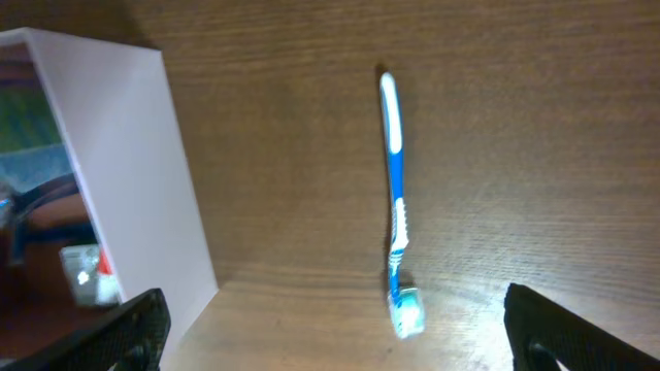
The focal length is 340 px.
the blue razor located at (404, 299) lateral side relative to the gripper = Right.
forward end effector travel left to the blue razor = 11.7 centimetres.
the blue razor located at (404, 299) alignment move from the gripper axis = Right by 5.7 centimetres, down by 10.8 centimetres.
